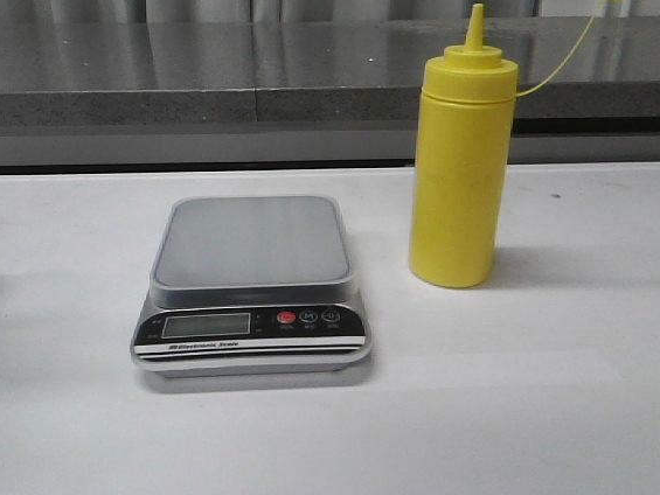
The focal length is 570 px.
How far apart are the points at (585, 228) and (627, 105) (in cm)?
20.9
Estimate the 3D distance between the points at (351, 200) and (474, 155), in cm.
20.6
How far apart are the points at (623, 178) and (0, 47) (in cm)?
120.5
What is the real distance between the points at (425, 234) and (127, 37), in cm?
100.9
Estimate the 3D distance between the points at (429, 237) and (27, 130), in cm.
48.1
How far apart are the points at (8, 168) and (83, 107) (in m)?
0.128
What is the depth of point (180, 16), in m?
1.217
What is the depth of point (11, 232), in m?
0.527
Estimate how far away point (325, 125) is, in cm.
66.4
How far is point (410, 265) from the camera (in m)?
0.456
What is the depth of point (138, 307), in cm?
41.5
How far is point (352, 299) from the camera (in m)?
0.383
